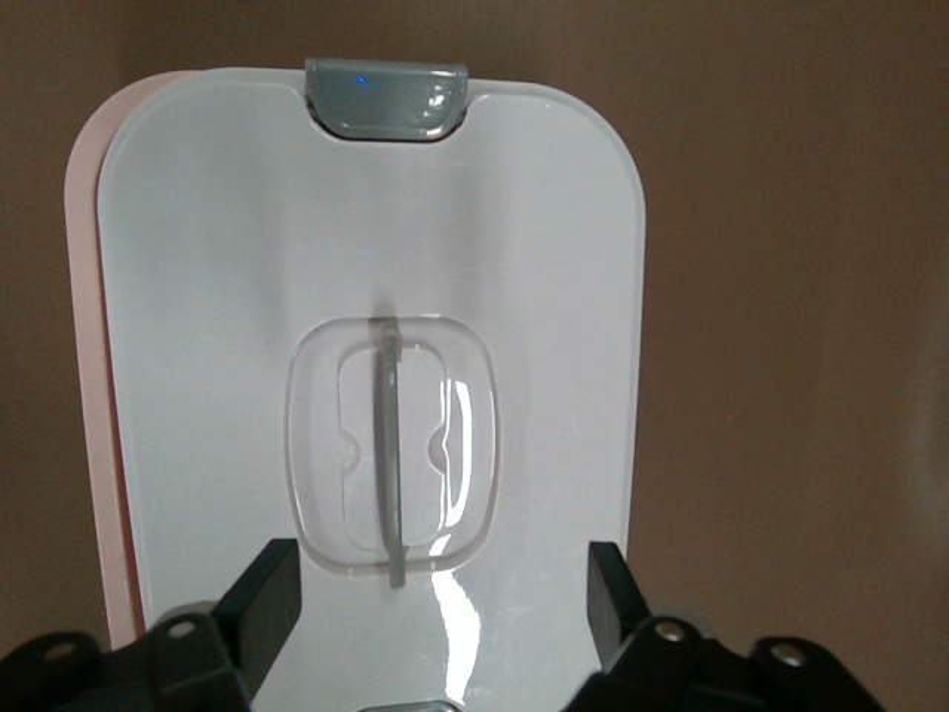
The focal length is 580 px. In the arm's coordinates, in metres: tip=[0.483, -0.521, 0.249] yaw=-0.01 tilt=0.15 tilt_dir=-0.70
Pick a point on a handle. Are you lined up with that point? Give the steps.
Handle: at (393, 453)
Spot straight below the gripper: (431, 460)
Error right in the picture ≈ -0.017 m
Error up in the picture ≈ 0.004 m
Picture right, in the arm's axes = (cos(yaw), sin(yaw)) = (cos(-0.01), sin(-0.01)) = (1.000, -0.010)
Picture up, in the arm's axes = (-sin(yaw), cos(yaw)) = (0.010, 1.000)
Move = error right × picture right + error up × picture up = -0.017 × (1.000, -0.010) + 0.004 × (0.010, 1.000) = (-0.017, 0.004) m
New position = tip + move = (0.483, -0.521) + (-0.017, 0.004) = (0.466, -0.517) m
Length of the move = √((-0.017)² + 0.004²) = 0.017 m
Lined up (within 0.02 m)? 0.017 < 0.02, so yes
